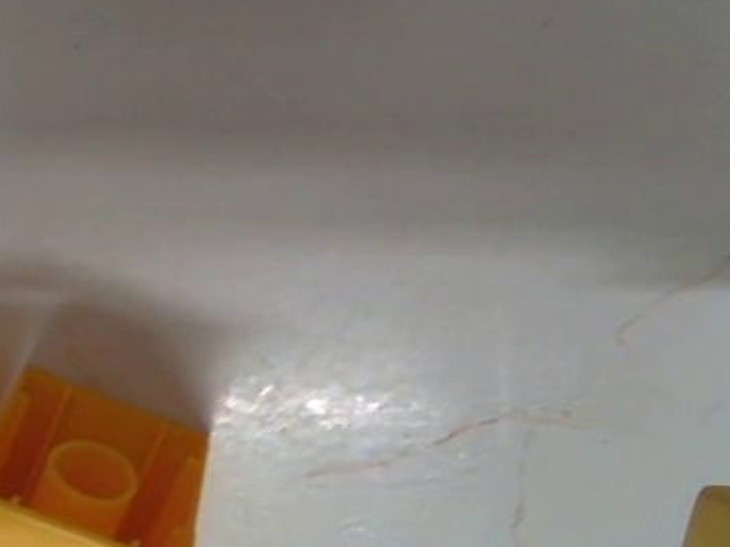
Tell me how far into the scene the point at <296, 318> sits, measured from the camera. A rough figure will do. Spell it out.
Twelve centimetres
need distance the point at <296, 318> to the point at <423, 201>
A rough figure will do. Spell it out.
Three centimetres
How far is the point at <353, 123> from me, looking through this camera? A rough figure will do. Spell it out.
Eleven centimetres
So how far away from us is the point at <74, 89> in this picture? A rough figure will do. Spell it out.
Eleven centimetres
